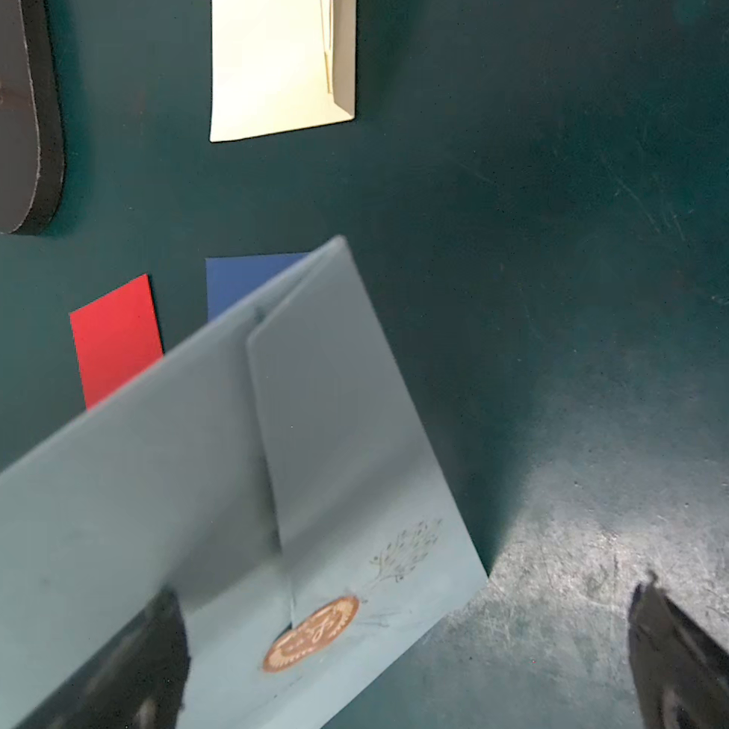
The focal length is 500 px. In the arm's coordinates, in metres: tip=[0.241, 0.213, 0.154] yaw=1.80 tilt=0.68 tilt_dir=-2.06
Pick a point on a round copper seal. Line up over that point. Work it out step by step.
Round copper seal: pixel (308, 638)
Going straight down, the gripper lands at: (573, 453)
Gap right in the picture ≈ -0.054 m
Gap up in the picture ≈ -0.037 m
Picture right, in the arm's axes = (cos(yaw), sin(yaw)) = (cos(1.80), sin(1.80)) = (-0.227, 0.974)
Picture up, in the arm's axes = (-sin(yaw), cos(yaw)) = (-0.974, -0.227)
Move = gap right × picture right + gap up × picture up = -0.054 × (-0.227, 0.974) + (-0.037) × (-0.974, -0.227) = (0.048, -0.044) m
Goal = tip + move = (0.241, 0.213) + (0.048, -0.044) = (0.289, 0.169) m
Distance to move = √(0.048² + (-0.044)²) = 0.065 m
Already lined up (within 0.02 m)? 0.065 ≥ 0.02, so no
